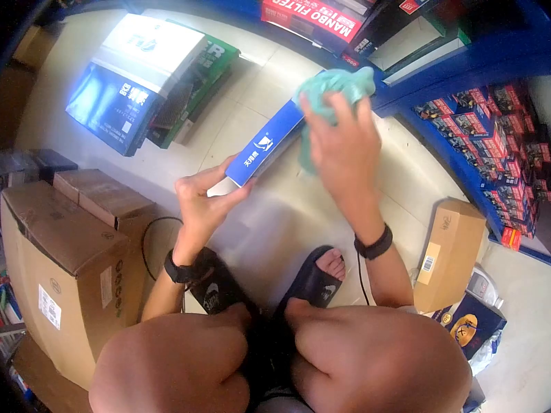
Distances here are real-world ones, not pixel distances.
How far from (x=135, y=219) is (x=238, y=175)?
0.308 meters

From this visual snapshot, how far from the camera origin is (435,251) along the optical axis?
0.508 m

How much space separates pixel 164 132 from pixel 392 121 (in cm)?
57.1

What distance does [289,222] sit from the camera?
1.730 feet

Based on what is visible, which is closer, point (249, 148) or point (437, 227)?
point (249, 148)

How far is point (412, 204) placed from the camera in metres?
0.545

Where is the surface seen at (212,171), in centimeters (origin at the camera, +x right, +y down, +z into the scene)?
(-8.2, -4.5, 26.4)

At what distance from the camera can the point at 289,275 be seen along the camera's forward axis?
54.1 cm

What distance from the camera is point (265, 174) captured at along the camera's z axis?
498 mm

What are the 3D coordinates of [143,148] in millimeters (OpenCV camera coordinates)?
(-355, -158, 470)

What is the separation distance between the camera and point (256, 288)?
0.533m

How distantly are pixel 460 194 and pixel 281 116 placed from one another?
2.365 ft

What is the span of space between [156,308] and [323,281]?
0.384m

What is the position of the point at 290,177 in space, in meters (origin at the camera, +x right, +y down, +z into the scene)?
(0.035, -0.070, 0.508)

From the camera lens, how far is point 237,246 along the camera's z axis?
521 mm

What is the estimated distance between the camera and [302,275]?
0.529 m

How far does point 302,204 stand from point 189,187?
0.324 meters

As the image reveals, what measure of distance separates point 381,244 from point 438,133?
391mm

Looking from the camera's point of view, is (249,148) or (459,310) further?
(459,310)

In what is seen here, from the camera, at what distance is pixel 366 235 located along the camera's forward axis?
0.279 meters
